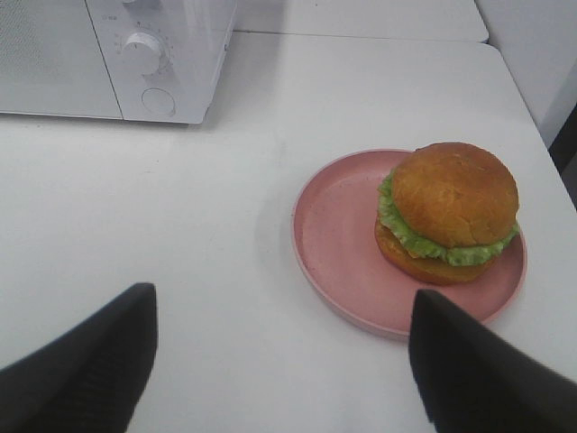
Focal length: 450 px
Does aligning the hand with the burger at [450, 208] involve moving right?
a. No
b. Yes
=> b. Yes
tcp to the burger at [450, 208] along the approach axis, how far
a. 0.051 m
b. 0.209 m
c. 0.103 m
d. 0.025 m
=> b. 0.209 m
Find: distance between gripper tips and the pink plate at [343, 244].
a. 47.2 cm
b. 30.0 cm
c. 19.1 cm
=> b. 30.0 cm
